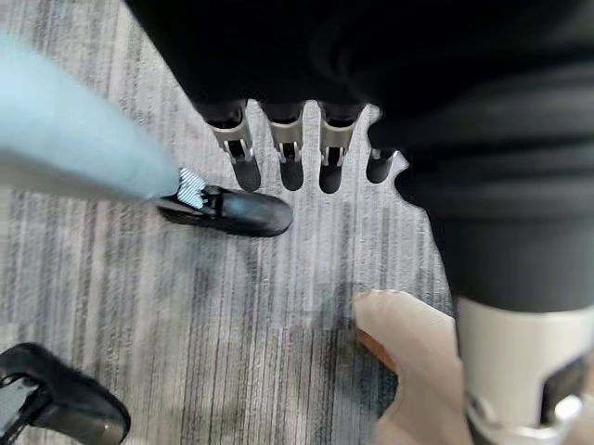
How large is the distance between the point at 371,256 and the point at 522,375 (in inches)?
16.54

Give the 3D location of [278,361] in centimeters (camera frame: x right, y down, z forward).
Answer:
(-4.2, 20.8, 45.1)

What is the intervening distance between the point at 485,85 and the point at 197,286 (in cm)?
45.5

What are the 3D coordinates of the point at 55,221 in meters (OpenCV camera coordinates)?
(-0.373, -0.015, 0.421)

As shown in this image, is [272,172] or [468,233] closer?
[468,233]

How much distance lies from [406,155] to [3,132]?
16.8 cm

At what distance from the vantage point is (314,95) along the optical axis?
8.1cm

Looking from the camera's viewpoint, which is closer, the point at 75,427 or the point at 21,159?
the point at 21,159

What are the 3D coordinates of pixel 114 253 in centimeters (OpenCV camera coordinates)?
(-28.9, 3.4, 42.8)

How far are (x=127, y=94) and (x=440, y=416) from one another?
56.3 cm

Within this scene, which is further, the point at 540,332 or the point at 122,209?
the point at 122,209

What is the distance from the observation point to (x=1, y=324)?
1.328ft

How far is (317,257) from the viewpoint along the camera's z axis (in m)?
0.465

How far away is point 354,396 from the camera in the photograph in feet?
1.511

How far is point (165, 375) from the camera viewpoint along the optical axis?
1.414ft

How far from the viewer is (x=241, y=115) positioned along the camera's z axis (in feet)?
0.383

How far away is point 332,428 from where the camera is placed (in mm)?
455

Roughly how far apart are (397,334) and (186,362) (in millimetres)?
330

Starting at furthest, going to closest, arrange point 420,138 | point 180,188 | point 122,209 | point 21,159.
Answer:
1. point 122,209
2. point 180,188
3. point 21,159
4. point 420,138

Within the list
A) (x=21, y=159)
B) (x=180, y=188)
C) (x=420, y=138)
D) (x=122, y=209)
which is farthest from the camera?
(x=122, y=209)

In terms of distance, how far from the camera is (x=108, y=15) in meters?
0.431

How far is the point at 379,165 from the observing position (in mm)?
158

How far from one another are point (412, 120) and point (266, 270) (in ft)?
1.365
